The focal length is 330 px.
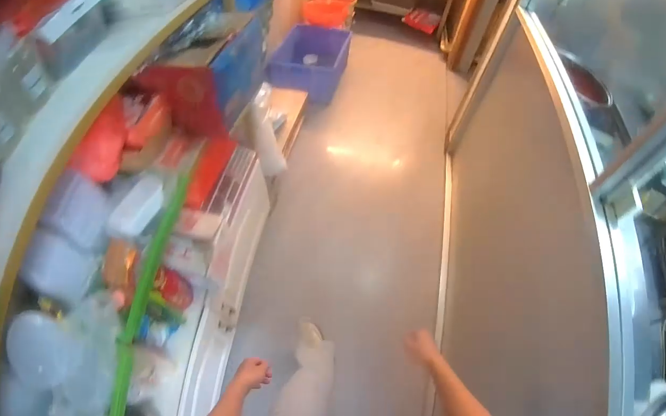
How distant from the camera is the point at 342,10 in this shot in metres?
2.166

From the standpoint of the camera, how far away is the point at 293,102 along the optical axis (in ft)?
5.570

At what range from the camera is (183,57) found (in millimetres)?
613

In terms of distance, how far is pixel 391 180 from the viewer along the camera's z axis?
171.5cm

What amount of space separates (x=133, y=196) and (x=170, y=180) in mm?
91

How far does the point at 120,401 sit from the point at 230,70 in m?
0.685

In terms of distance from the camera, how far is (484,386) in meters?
1.173

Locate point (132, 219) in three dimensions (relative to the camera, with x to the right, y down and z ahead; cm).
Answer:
(-41.6, 1.3, 58.1)

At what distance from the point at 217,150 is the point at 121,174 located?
41.3 centimetres

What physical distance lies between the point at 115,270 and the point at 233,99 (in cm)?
46.4

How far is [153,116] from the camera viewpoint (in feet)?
1.921

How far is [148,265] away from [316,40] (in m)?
2.100

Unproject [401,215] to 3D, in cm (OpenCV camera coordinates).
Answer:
(33.5, 3.5, 159.1)

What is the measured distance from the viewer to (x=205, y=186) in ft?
3.189

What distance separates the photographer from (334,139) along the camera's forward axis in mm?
1896

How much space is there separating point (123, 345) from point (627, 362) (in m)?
0.861

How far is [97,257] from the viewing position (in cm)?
54.7

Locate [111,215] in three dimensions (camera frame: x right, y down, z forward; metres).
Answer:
(-0.468, 0.002, 0.573)
